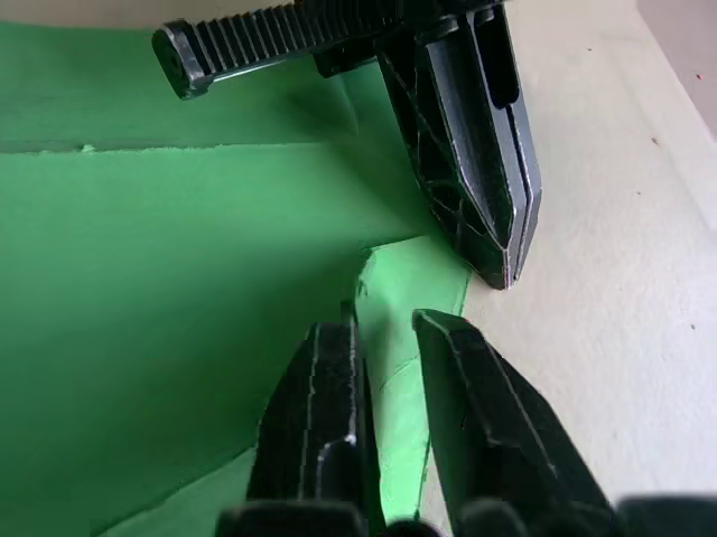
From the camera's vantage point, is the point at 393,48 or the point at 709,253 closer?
the point at 393,48

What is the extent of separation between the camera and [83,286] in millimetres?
89

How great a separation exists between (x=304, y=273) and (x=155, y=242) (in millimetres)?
35

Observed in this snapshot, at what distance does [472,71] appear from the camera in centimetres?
10.2

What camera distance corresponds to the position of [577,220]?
0.510 feet

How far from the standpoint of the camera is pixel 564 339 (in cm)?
13.5

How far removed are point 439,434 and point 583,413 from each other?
69 millimetres

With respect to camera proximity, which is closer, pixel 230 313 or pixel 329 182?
pixel 230 313

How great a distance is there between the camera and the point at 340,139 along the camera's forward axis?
12.7cm

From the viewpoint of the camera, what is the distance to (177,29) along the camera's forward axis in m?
0.080

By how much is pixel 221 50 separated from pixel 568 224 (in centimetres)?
12.5

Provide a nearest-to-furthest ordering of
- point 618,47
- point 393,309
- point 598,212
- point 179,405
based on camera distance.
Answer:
1. point 179,405
2. point 393,309
3. point 598,212
4. point 618,47

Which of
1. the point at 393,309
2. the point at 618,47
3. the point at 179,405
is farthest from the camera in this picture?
the point at 618,47

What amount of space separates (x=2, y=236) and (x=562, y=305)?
14.8 cm

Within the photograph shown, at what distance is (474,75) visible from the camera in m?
0.103

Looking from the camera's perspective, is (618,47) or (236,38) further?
(618,47)

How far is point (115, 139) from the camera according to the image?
100 millimetres

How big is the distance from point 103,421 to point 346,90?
0.108 m

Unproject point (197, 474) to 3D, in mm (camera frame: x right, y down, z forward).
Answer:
(-31, 40, 82)

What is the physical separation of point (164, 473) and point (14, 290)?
0.046 m

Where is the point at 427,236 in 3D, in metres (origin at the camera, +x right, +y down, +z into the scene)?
(0.020, -0.009, 0.129)

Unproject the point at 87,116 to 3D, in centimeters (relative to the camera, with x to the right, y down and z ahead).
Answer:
(-6.2, -3.4, 9.9)

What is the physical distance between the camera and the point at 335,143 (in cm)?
12.6
